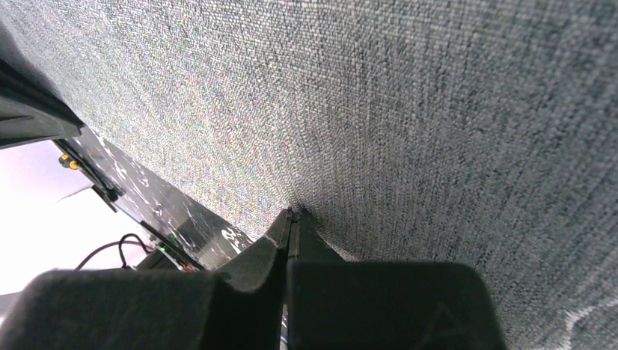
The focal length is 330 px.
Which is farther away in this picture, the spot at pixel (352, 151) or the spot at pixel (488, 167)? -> The spot at pixel (352, 151)
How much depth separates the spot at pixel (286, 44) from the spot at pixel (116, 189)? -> About 17.6 inches
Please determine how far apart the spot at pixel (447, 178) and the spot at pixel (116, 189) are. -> About 22.6 inches
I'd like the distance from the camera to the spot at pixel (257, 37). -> About 3.6 inches
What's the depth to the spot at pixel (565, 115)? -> About 2.2 inches
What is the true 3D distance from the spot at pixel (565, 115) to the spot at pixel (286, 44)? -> About 2.5 inches
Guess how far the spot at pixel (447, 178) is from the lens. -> About 3.2 inches
